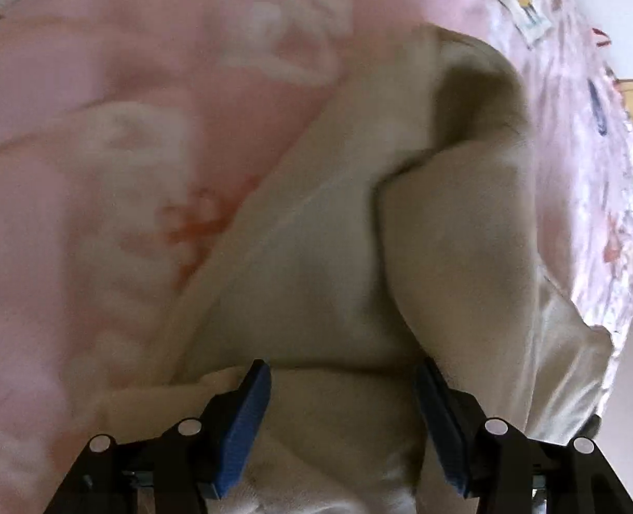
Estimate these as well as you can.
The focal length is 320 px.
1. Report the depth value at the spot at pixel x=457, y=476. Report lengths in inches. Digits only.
2.3
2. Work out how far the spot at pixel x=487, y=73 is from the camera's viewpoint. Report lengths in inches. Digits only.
5.6
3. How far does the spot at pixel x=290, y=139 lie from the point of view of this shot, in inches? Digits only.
6.3
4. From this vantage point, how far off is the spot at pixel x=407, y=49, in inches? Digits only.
5.9
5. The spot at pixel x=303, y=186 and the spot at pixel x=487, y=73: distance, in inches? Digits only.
5.0
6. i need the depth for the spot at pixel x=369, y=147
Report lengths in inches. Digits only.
5.7
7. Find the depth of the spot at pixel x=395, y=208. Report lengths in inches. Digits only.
5.6
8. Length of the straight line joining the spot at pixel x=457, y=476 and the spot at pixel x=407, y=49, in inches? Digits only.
7.7
